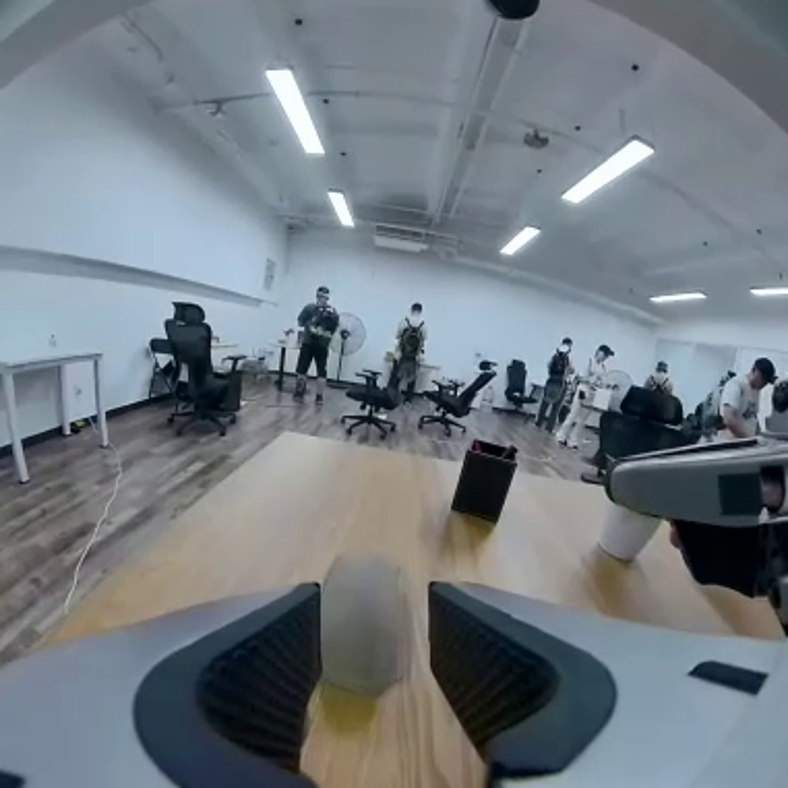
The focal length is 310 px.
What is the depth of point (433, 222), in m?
4.818
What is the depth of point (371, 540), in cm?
42.9
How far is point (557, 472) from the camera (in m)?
3.332
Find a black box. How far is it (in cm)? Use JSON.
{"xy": [491, 464], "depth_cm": 50.4}
